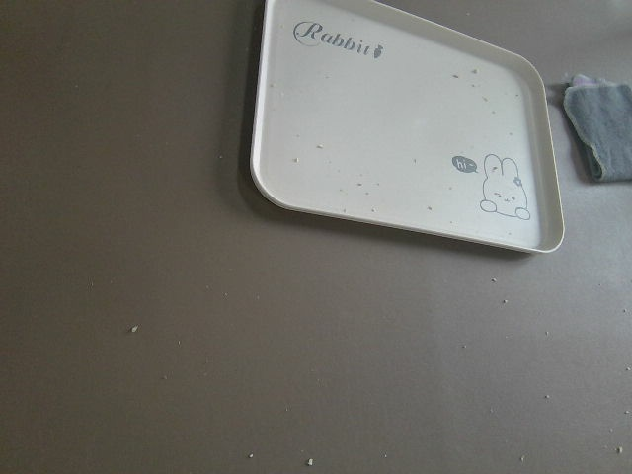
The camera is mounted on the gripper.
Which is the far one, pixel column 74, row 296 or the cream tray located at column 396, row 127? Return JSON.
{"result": "cream tray located at column 396, row 127"}
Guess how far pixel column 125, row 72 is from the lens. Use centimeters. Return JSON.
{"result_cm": 33.0}
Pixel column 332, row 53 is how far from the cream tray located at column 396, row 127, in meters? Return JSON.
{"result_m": 0.086}
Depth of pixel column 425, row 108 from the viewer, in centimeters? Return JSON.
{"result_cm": 42.8}
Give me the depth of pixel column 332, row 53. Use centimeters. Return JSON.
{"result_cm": 40.5}
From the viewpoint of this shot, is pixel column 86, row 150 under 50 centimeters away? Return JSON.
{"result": true}
